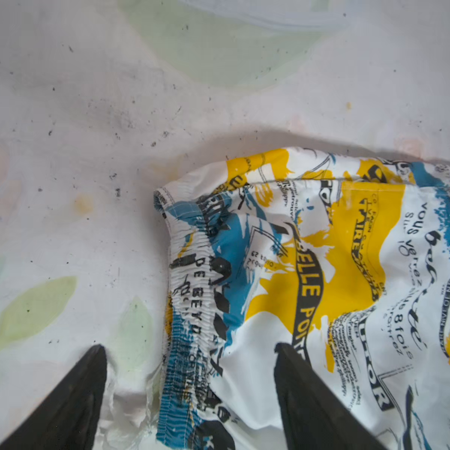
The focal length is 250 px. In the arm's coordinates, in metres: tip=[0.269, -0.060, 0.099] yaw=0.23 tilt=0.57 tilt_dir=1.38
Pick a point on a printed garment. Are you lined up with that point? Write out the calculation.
Printed garment: pixel (392, 266)
Spot straight below the gripper: (157, 299)
Gap right in the picture ≈ 0.183 m
Gap up in the picture ≈ 0.019 m
Picture right, in the arm's axes = (cos(yaw), sin(yaw)) = (cos(0.23), sin(0.23)) = (0.974, 0.228)
Picture up, in the arm's axes = (-sin(yaw), cos(yaw)) = (-0.228, 0.974)
Move = gap right × picture right + gap up × picture up = 0.183 × (0.974, 0.228) + 0.019 × (-0.228, 0.974) = (0.174, 0.060) m
Goal = tip + move = (0.269, -0.060) + (0.174, 0.060) = (0.443, 0.000) m
Distance to move = √(0.174² + 0.060²) = 0.184 m
Lined up (within 0.02 m)? 0.184 ≥ 0.02, so no
